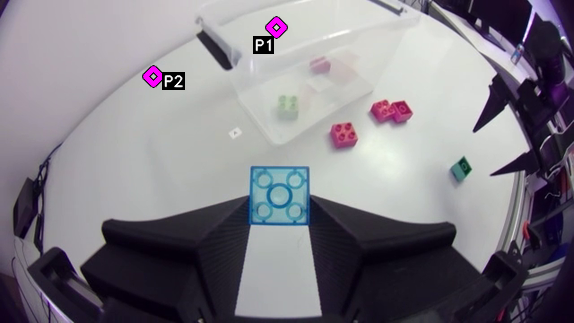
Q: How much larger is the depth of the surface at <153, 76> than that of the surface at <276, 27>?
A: Approximately 12.4 centimeters.
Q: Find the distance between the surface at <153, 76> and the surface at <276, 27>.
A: It's about 33.6 centimeters.
